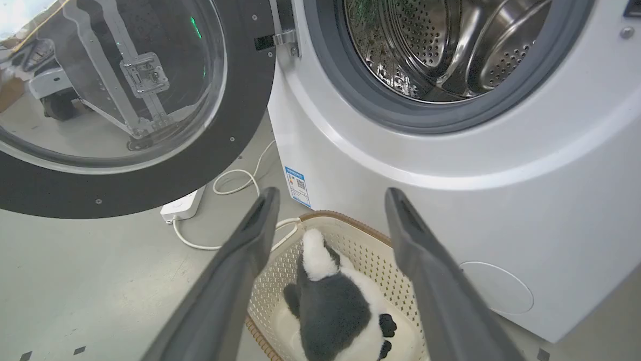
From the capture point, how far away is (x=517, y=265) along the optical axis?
1.172 feet

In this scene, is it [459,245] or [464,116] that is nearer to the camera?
[464,116]

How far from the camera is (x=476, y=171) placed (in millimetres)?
341

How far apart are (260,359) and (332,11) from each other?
59.0cm

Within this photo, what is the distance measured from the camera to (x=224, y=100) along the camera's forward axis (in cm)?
42.4

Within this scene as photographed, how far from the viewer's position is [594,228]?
0.869ft

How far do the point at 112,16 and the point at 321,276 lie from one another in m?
0.449

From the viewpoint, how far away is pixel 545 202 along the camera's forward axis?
28.8 centimetres

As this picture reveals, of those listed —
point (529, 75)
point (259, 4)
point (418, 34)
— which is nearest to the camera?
point (529, 75)

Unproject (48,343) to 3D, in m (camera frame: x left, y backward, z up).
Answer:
(0.564, -0.522, -0.339)

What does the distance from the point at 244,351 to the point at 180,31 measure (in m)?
0.518

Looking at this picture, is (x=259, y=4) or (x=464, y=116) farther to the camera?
(x=259, y=4)

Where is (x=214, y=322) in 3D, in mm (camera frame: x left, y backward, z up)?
(25, -63, -34)

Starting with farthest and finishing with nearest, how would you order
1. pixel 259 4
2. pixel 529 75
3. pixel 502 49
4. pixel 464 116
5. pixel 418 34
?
pixel 418 34, pixel 502 49, pixel 259 4, pixel 464 116, pixel 529 75

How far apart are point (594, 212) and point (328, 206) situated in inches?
17.53

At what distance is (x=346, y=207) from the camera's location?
0.563 metres

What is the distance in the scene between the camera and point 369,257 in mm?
482

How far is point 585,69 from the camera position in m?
0.222

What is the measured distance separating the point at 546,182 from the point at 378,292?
0.886ft

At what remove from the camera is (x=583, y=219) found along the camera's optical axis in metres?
0.269

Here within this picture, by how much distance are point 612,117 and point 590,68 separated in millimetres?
49

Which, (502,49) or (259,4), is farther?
(502,49)

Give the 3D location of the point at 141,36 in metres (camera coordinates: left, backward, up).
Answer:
(0.228, -0.332, 0.183)
